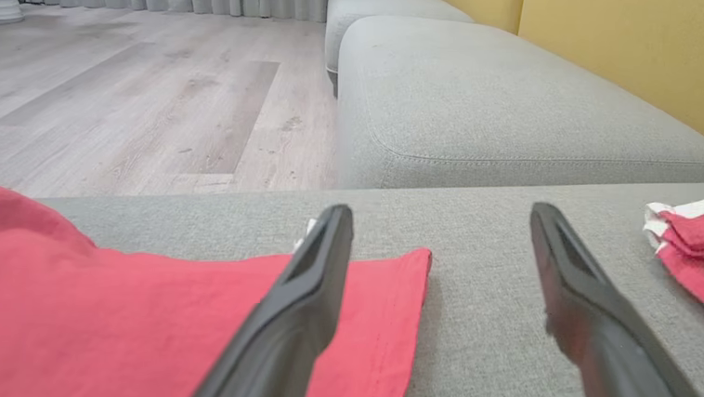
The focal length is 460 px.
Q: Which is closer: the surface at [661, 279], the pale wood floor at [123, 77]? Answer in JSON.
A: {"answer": "surface at [661, 279]"}
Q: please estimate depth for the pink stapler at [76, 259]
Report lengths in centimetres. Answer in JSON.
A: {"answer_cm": null}
